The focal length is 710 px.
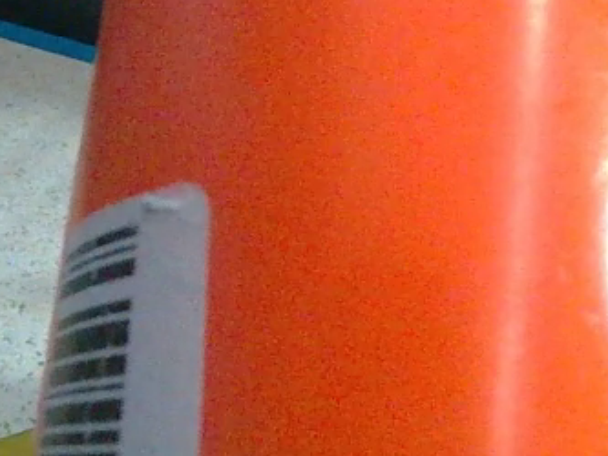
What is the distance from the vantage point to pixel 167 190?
47mm

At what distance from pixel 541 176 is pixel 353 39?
0.015m

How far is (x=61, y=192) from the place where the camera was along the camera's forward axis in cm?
48.1

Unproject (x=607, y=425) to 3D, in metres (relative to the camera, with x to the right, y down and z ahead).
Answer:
(0.019, 0.012, 0.043)

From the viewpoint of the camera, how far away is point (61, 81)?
61.2 cm

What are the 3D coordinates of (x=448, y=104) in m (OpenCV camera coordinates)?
(0.009, -0.008, 0.045)

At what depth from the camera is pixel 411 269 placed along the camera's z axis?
4.2 centimetres

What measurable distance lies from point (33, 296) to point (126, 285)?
377mm

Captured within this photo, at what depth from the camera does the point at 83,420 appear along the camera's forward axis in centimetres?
4.7

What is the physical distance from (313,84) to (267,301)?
1.4cm

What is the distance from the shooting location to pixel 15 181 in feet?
1.572

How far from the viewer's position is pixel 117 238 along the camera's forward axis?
0.049 metres

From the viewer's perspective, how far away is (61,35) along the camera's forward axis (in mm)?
708

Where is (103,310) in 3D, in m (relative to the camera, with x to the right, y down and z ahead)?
(-0.013, 0.005, 0.048)

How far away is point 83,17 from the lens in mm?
693

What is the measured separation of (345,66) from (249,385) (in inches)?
0.81

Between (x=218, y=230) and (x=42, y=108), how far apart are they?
567mm

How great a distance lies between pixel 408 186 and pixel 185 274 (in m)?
0.015
